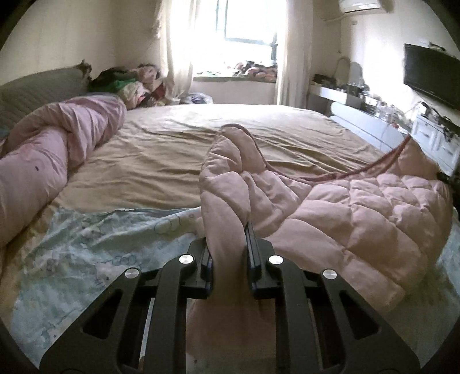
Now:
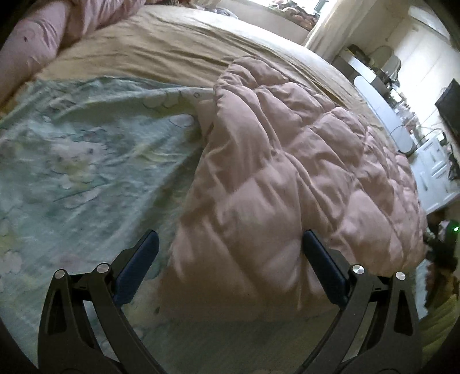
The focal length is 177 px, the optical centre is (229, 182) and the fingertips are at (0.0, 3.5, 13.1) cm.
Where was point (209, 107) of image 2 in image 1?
[202, 223]
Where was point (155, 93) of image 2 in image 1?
[161, 223]
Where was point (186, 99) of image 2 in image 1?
[185, 221]
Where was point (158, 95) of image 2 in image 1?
[164, 224]
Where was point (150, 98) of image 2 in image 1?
[159, 227]
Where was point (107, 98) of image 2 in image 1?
[127, 230]
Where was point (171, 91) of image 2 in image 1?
[172, 219]
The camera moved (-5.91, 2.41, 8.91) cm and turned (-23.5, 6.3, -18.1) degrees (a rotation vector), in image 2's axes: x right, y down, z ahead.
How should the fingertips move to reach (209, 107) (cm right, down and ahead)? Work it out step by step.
Same point in image 1: (202, 223)
Lens distortion: too large to triangulate
Depth by eye ≈ 19.7 cm
Right of the camera ≈ -2.4 cm
Down from the camera ≈ -9.0 cm
From the fingertips = (right, down, depth) − fingertips = (-2.4, -9.0, 19.7) − (0.0, 3.5, 13.1) = (-2.4, -12.5, 6.6) cm
Would the fingertips close on that exact spot? no
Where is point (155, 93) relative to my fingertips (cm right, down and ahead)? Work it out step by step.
Same point in image 1: (161, 223)
Lens distortion: too large to triangulate
Depth by eye ≈ 21.1 cm
Right of the camera ≈ -10.5 cm
Down from the camera ≈ -12.6 cm
From the fingertips = (right, down, depth) − fingertips = (-10.5, -12.6, 21.1) − (0.0, 3.5, 13.1) = (-10.5, -16.1, 8.0) cm
Would the fingertips close on that exact spot? no
